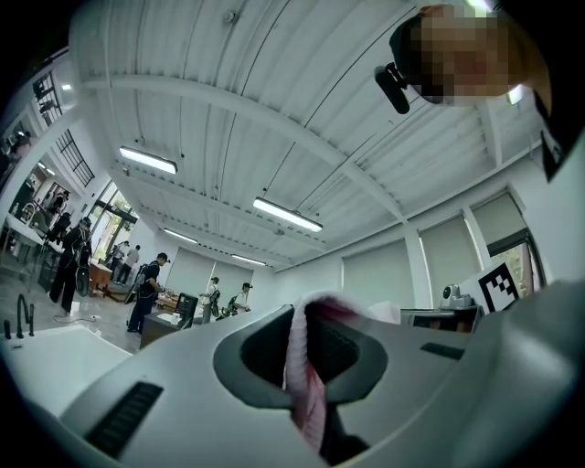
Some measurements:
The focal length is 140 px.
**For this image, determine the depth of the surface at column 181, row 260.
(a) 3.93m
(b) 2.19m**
a

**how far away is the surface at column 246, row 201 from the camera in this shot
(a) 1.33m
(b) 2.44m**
b

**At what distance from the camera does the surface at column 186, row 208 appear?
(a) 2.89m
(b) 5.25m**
a

